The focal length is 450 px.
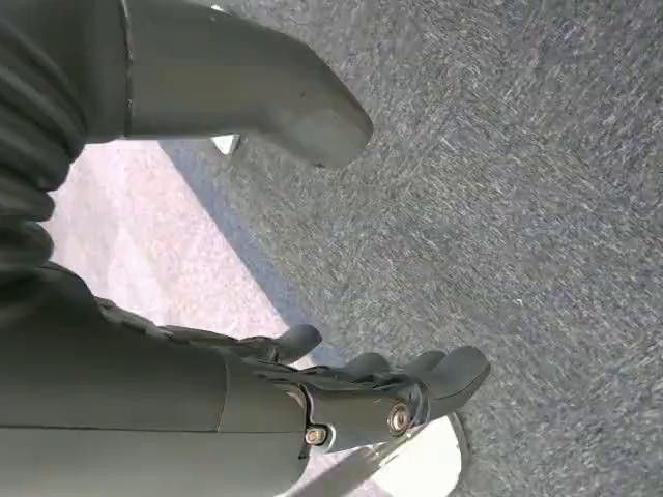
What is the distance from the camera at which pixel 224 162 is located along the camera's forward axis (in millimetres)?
1467

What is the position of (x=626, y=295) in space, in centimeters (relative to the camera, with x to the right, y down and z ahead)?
(50.6, 8.1, 72.8)

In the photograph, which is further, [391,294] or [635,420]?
[391,294]

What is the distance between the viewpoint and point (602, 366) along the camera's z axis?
0.773 meters

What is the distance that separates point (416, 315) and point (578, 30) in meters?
0.648

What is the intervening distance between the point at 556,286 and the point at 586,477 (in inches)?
15.03

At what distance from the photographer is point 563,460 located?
2.779ft

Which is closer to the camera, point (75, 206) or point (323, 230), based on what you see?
point (323, 230)

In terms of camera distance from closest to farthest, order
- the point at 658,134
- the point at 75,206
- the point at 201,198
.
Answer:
the point at 658,134
the point at 201,198
the point at 75,206

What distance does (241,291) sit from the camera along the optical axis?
5.005 feet

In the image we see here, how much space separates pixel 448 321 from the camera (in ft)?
3.221

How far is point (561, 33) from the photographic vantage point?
0.726m

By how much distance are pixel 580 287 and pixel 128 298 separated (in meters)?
2.013

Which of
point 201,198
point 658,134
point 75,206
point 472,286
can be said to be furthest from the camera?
point 75,206

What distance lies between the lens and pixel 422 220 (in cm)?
98.5

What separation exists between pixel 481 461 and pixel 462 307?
1.175ft

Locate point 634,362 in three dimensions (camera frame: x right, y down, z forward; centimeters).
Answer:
(52.7, 20.0, 73.5)

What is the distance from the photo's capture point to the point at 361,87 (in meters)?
1.037

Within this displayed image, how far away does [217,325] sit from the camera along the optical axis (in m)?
1.671

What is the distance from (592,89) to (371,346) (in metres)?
0.753

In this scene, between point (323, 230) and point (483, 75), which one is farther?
point (323, 230)

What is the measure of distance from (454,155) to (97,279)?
215.0 cm

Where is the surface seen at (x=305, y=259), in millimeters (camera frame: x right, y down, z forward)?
(-72, 31, 1277)
